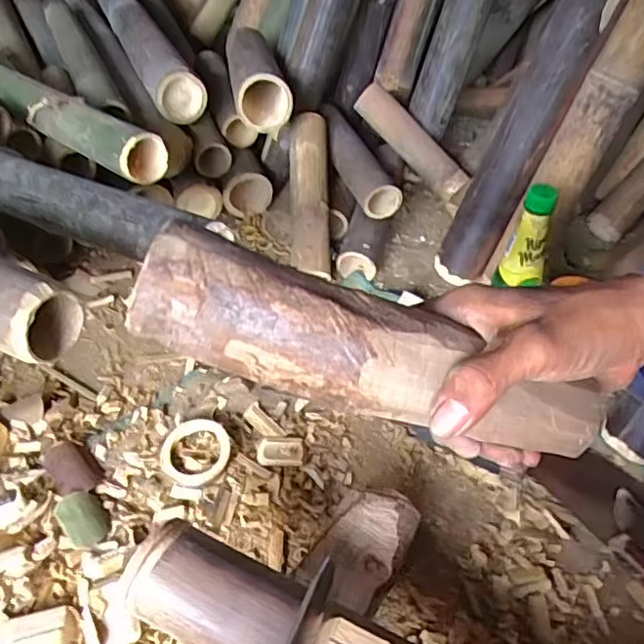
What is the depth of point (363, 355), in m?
0.289
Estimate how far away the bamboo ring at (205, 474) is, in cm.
62.0
